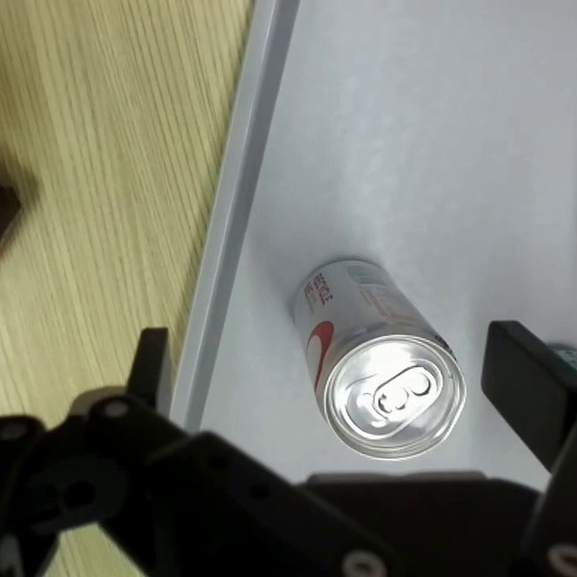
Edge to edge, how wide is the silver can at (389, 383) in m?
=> 0.052 m
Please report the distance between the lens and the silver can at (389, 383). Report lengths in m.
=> 0.222 m
